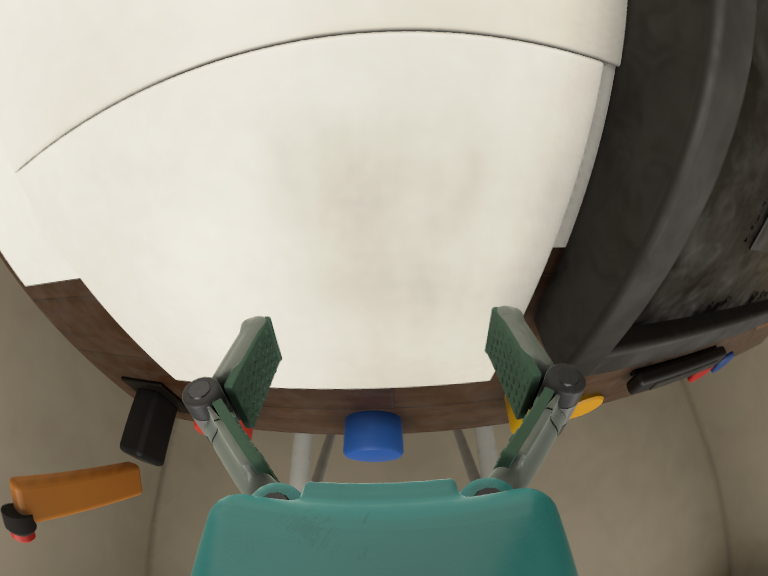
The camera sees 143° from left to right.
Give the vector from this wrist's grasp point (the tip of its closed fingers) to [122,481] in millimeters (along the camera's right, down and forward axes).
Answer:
(-420, 291, 162)

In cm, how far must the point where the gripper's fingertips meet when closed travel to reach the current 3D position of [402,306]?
13.2

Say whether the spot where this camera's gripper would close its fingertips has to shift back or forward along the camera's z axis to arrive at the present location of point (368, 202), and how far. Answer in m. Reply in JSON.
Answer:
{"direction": "forward", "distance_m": 0.054}

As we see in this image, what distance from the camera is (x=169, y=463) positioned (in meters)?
1.560

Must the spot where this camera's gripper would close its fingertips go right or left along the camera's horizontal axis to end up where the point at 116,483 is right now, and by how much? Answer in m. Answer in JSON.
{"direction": "left", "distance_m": 0.421}

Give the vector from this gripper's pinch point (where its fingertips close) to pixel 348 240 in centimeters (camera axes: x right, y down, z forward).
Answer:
(-2.4, -5.4, 7.7)

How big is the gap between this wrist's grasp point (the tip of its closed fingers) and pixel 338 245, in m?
0.099

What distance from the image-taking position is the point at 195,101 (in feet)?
0.426

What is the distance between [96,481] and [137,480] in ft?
0.317

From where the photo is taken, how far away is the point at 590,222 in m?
0.183

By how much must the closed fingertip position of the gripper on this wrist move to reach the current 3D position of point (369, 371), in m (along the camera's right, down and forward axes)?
(-0.016, 0.078, 0.220)

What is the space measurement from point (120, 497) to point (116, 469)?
1.92 inches

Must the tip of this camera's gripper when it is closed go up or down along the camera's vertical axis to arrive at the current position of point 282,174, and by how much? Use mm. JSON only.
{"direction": "up", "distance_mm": 89}

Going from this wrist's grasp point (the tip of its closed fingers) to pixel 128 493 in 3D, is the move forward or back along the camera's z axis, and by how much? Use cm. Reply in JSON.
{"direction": "forward", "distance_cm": 16.4}

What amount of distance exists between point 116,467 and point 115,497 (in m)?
0.052

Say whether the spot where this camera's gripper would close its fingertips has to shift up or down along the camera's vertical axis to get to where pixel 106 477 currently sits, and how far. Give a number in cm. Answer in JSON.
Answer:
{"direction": "down", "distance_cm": 26.8}

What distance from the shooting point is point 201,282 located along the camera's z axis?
0.783 ft

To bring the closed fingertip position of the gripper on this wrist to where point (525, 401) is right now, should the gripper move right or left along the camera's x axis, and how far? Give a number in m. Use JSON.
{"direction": "right", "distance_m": 0.051}

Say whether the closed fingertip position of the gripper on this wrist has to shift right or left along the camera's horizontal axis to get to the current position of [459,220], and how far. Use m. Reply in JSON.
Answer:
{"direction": "right", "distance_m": 0.052}

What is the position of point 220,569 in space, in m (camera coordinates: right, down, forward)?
(-0.028, 0.048, 0.031)
